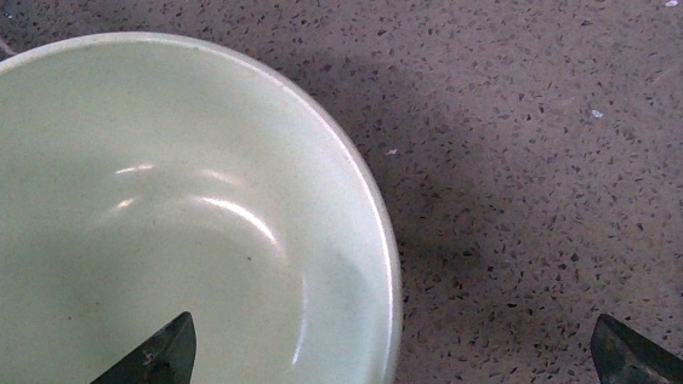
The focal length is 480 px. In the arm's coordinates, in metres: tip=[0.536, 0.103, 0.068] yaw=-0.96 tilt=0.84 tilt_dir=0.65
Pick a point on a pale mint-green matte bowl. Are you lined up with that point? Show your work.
Pale mint-green matte bowl: at (146, 178)
Where the gripper would land if it went straight down: (380, 327)
Gap right in the picture ≈ -0.074 m
Gap up in the picture ≈ 0.051 m
Picture right, in the arm's axes = (cos(yaw), sin(yaw)) = (cos(-0.96), sin(-0.96)) = (0.574, -0.819)
Picture up, in the arm's axes = (-sin(yaw), cos(yaw)) = (0.819, 0.574)
Move = gap right × picture right + gap up × picture up = -0.074 × (0.574, -0.819) + 0.051 × (0.819, 0.574) = (-0.001, 0.090) m
Goal = tip + move = (0.536, 0.103) + (-0.001, 0.090) = (0.535, 0.193) m
Distance to move = √((-0.001)² + 0.090²) = 0.090 m
Lined up (within 0.02 m)? 0.090 ≥ 0.02, so no
